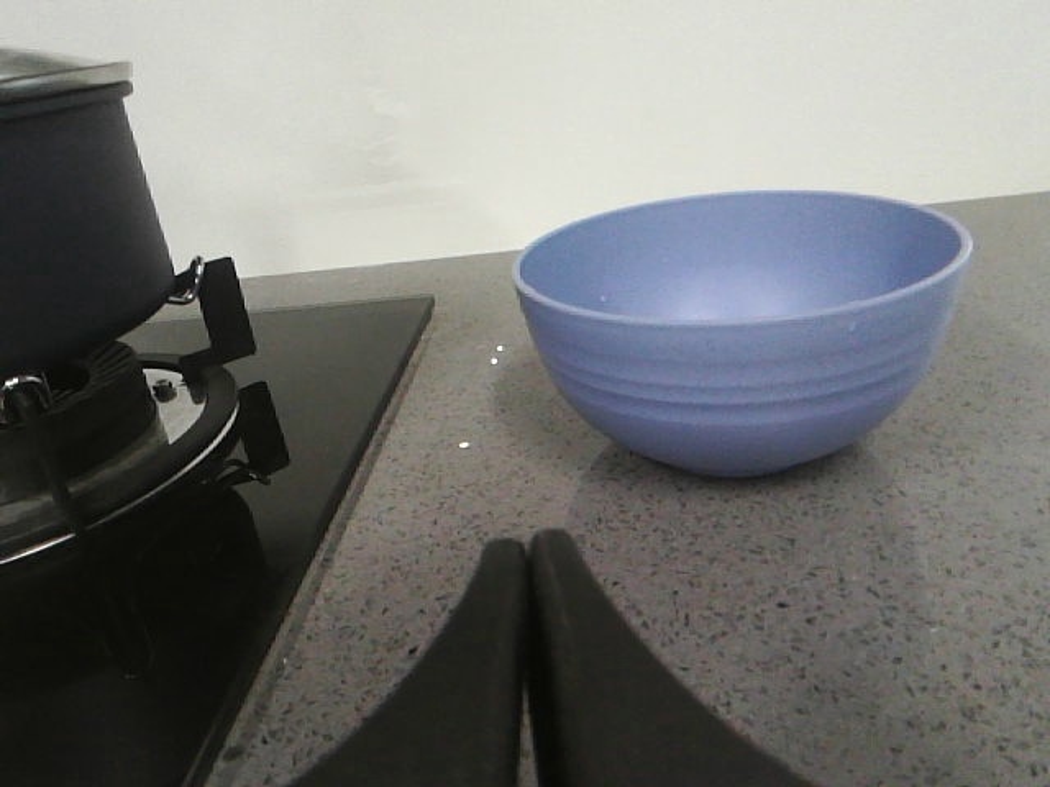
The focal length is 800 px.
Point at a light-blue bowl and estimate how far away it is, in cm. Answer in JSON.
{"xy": [734, 335], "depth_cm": 21.3}
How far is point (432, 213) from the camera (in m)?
0.58
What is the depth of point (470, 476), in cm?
30.2
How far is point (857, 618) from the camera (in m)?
0.21
